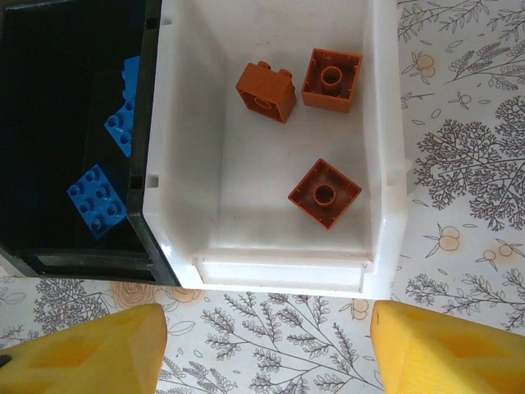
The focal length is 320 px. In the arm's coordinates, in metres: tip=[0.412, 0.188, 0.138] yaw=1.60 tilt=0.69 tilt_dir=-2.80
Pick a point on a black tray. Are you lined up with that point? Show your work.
Black tray: at (49, 255)
Where the gripper would land if it went straight down: (305, 293)
Error right in the picture ≈ -0.161 m
Error up in the picture ≈ 0.023 m
Picture right, in the arm's axes = (cos(yaw), sin(yaw)) = (cos(1.60), sin(1.60)) = (-0.029, 1.000)
Picture up, in the arm's axes = (-sin(yaw), cos(yaw)) = (-1.000, -0.029)
Move = error right * picture right + error up * picture up = -0.161 * (-0.029, 1.000) + 0.023 * (-1.000, -0.029) = (-0.018, -0.162) m
Goal = tip + move = (0.412, 0.188) + (-0.018, -0.162) = (0.394, 0.026) m
Length of the move = sqrt((-0.018)^2 + (-0.162)^2) = 0.163 m
Lined up (within 0.02 m)? 0.163 >= 0.02, so no
